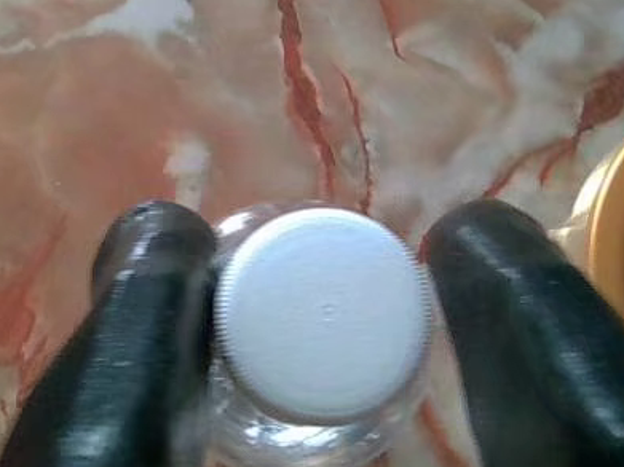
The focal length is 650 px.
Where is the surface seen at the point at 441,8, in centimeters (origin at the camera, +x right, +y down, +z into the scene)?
(5.2, -9.1, 26.0)

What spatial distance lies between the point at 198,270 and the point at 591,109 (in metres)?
0.22

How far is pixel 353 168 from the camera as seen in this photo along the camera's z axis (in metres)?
0.24

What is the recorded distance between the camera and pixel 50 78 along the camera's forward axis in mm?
236

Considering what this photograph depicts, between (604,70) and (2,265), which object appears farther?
(604,70)

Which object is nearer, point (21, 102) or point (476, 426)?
point (476, 426)

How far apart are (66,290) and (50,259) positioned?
13mm

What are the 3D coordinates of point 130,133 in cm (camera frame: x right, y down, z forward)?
(-6.6, -3.7, 23.2)

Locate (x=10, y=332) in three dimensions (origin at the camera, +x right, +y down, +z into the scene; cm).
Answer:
(-9.9, 3.3, 21.1)

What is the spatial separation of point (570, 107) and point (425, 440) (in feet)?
0.46

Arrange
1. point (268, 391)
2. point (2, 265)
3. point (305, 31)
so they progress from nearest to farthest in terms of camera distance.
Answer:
point (268, 391), point (2, 265), point (305, 31)

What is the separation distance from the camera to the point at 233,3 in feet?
0.82

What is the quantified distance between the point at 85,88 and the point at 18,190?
4.5 cm

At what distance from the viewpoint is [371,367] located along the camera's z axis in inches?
3.39

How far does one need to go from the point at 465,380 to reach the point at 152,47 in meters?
0.19

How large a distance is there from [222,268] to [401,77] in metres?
0.18

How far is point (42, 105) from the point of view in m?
0.23

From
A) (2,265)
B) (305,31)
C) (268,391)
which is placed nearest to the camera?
(268,391)

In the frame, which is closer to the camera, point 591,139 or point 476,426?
point 476,426

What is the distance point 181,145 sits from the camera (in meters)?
0.23

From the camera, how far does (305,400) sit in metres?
0.08

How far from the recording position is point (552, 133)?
0.25 m

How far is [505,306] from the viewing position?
0.258ft
